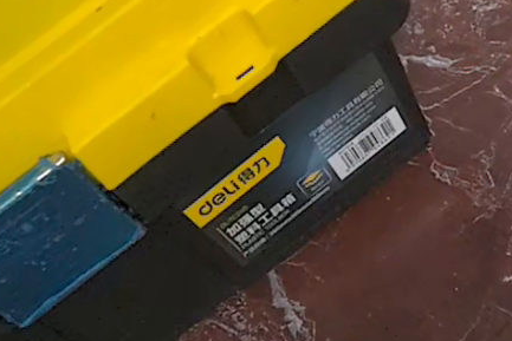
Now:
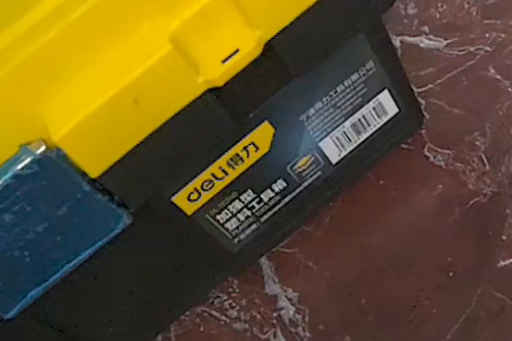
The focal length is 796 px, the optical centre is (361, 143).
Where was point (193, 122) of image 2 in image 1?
[207, 136]
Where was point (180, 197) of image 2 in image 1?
[192, 210]
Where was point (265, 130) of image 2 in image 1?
[276, 145]
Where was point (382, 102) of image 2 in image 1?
[390, 119]
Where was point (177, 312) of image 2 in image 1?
[186, 324]
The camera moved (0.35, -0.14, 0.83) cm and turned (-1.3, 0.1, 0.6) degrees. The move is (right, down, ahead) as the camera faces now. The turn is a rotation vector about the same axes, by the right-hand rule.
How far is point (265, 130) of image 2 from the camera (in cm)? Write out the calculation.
Match in image 1: (276, 145)
Lens distortion: small
Without the rotation = (276, 145) rotated by (1.3, -0.1, -0.6) degrees = (275, 128)
Shift in x = 275 - 265 = 10 px
Pixels from centre = 275 - 361 = -86 px
Depth = (focal length · move right - pixels from centre · move ahead) / shift = (796 · 0.35 - (-86) · 0.83) / 10 = (278.6 - (-71.38)) / 10 = 349.98 / 10 = 35.0 cm
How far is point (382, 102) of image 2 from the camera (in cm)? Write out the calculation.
Match in image 1: (390, 119)
Lens distortion: small
Without the rotation = (390, 119) rotated by (1.3, -0.1, -0.6) degrees = (388, 101)
Shift in x = 388 - 382 = 6 px, too small to triangulate
Estimated depth ≈ 38.8 cm
